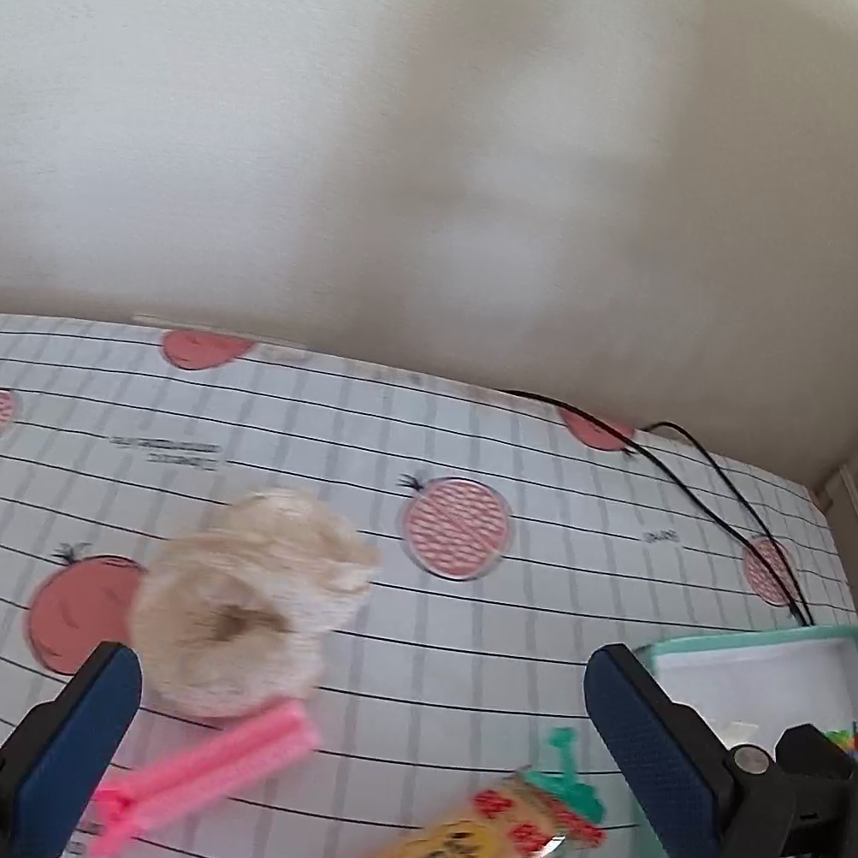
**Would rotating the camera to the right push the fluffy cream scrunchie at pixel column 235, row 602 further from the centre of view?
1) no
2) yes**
2

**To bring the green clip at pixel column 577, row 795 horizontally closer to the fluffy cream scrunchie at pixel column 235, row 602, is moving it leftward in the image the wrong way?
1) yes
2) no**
2

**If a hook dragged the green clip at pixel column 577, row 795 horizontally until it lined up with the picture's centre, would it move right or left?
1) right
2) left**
2

